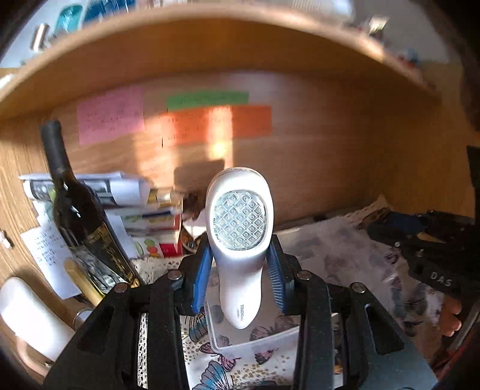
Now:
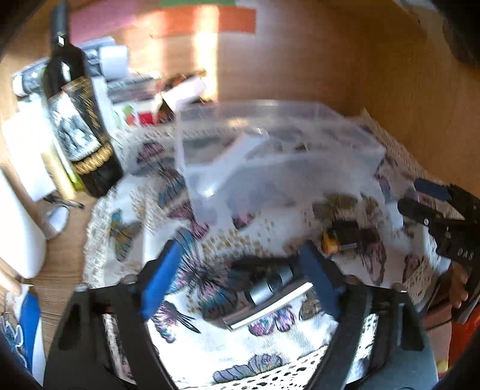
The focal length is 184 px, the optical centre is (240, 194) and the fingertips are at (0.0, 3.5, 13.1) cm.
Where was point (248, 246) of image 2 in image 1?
[267, 375]
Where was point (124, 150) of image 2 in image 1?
[149, 273]
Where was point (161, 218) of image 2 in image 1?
[194, 350]
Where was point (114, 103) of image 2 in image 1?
[134, 236]
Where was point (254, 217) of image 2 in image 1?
[272, 354]
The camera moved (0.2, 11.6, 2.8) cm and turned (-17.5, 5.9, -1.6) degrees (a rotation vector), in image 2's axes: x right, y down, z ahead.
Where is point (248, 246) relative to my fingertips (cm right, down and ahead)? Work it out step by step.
In image 1: (267, 375)
Lens distortion: too large to triangulate
Depth ~ 16.6 cm
Right of the camera = (x - centre x) * depth / focal length = (248 - 240) * 16.6 / 184 = 0.7 cm
Down from the camera = (y - centre y) * depth / focal length = (246 - 194) * 16.6 / 184 = 4.7 cm
Offset = (right, down, depth) - fingertips = (0.7, 4.7, 16.6) - (0.0, 3.5, 13.1) = (0.7, 1.2, 3.5) cm
Between the fingers? no
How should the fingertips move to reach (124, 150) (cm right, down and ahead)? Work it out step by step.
In image 1: (149, 273)
Lens distortion: too large to triangulate
Depth ~ 24.3 cm
Right of the camera ~ -18.3 cm
Down from the camera ~ -6.9 cm
Offset = (right, down, depth) - fingertips = (-18.3, -6.9, 24.3) - (0.0, 3.5, 13.1) = (-18.3, -10.4, 11.2) cm
Between the fingers? no
